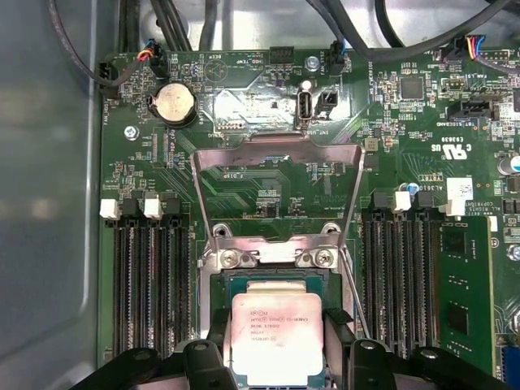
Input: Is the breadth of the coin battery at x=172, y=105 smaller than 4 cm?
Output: Yes.
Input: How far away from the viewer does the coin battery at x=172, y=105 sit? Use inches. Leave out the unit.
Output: 6
